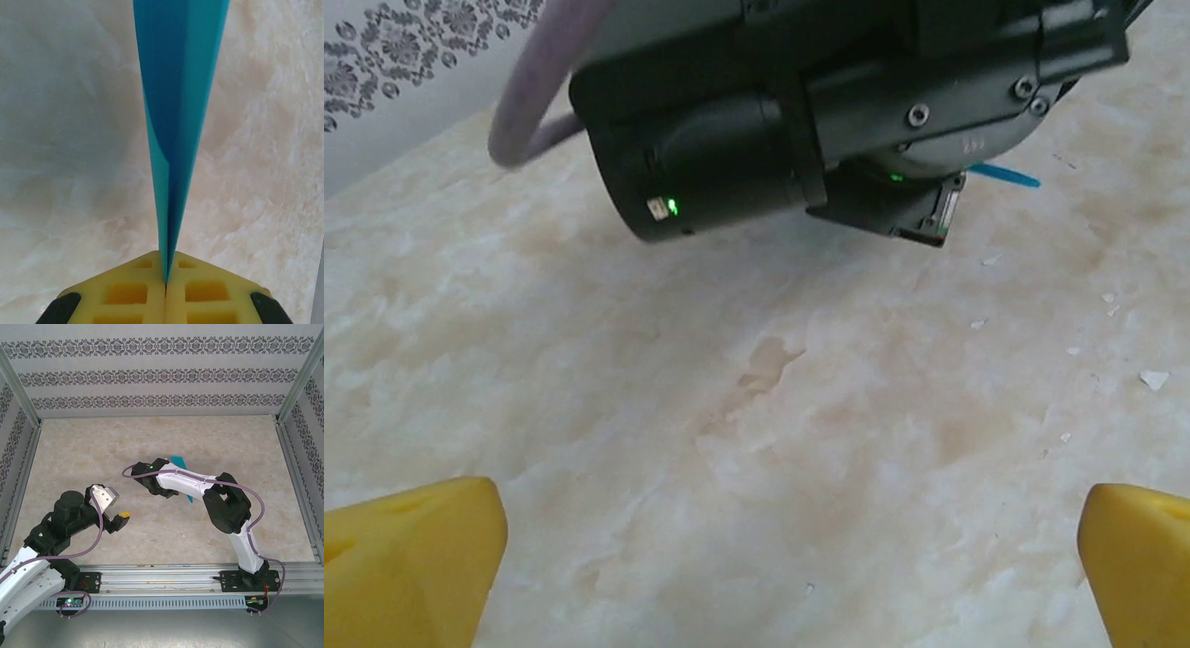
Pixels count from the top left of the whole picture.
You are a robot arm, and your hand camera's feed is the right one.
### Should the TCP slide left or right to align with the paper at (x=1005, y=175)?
right

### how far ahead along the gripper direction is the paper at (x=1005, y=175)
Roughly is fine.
0.29 m

